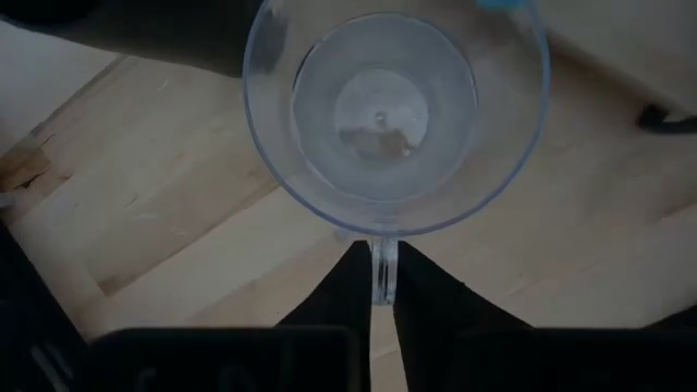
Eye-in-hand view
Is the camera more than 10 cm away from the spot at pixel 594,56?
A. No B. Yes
B
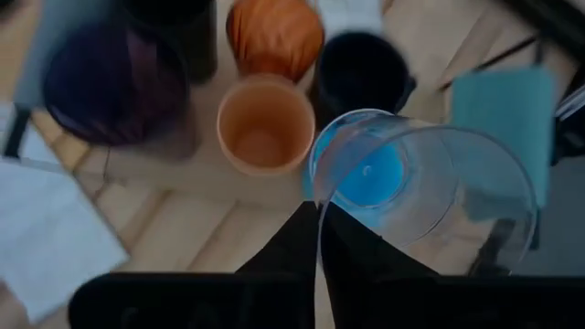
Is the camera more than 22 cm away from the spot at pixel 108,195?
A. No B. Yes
B
